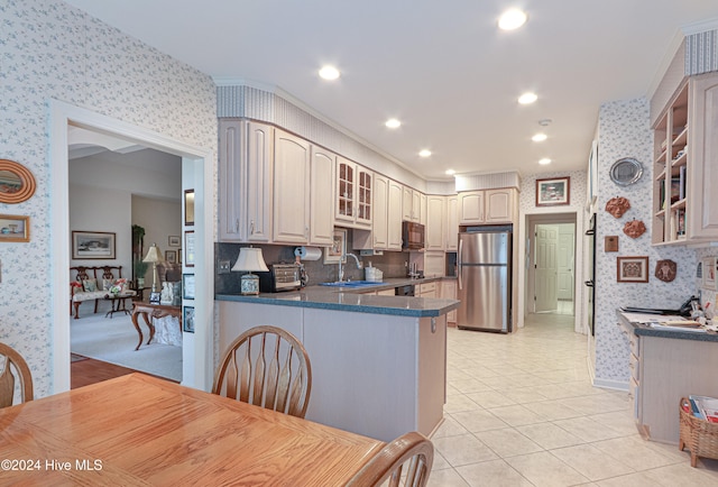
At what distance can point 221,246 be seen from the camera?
120 inches

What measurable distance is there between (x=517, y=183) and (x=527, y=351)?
2580mm

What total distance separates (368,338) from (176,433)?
145 cm

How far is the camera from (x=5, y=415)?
1.14 metres

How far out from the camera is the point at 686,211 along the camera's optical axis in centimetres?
230

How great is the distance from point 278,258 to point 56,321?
6.27 feet

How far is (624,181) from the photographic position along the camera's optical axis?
10.7 ft

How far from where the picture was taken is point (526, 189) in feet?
20.4

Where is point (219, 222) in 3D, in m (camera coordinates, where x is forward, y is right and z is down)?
(2.97, -1.08, -0.16)

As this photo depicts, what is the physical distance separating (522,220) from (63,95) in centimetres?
599

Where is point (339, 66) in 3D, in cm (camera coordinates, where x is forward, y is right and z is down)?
(271, -14, -125)

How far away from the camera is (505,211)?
587 centimetres

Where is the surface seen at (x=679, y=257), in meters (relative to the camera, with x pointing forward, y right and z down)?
(3.04, 2.53, 0.11)

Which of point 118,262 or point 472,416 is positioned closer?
point 472,416

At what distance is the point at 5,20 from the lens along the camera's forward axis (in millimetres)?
1808

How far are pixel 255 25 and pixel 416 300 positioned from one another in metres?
1.99

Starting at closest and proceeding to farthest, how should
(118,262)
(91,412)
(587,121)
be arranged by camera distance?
(91,412) → (587,121) → (118,262)

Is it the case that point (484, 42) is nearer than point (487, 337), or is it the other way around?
point (484, 42)

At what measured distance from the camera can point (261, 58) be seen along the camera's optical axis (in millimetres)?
2629

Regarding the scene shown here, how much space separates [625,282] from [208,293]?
3.42 meters

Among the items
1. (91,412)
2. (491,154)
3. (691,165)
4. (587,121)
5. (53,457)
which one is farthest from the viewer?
(491,154)

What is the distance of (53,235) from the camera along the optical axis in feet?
6.53

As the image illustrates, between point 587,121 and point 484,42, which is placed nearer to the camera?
point 484,42
